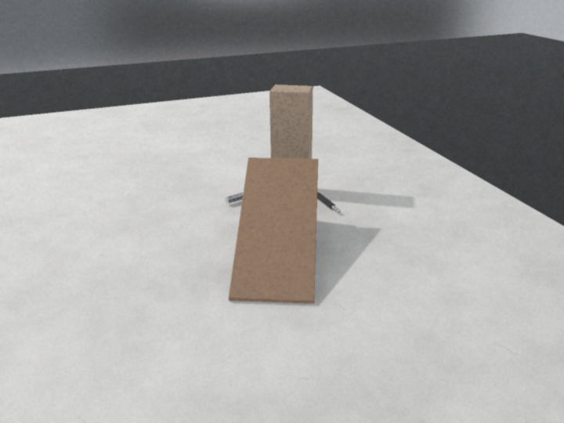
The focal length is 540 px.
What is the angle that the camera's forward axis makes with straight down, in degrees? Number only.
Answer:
63
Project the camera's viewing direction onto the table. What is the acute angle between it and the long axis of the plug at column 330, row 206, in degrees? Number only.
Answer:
25
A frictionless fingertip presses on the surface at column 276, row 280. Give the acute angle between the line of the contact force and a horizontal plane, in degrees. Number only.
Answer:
66
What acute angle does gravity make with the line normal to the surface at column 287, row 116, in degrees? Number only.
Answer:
90
